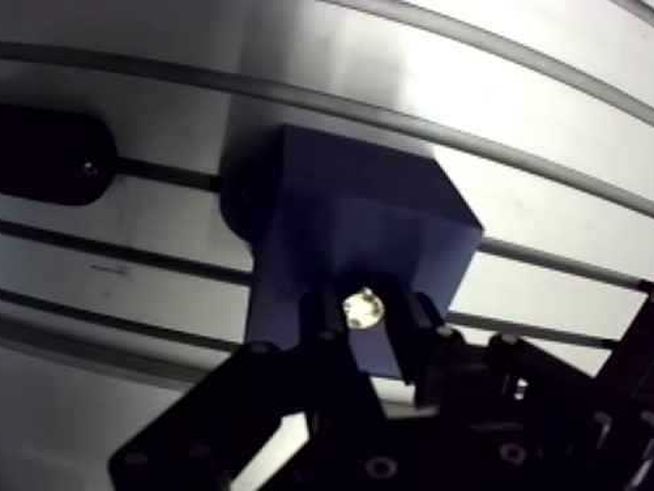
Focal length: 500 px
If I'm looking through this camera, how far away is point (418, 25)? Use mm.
209 mm.
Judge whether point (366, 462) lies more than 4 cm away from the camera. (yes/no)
Yes.
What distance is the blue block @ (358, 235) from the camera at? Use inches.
6.9 in.
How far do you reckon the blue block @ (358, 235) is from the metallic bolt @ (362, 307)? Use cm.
2.8 cm.
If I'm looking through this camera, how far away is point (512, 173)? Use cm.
24.2 cm.
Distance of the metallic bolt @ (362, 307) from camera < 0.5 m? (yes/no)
Yes.
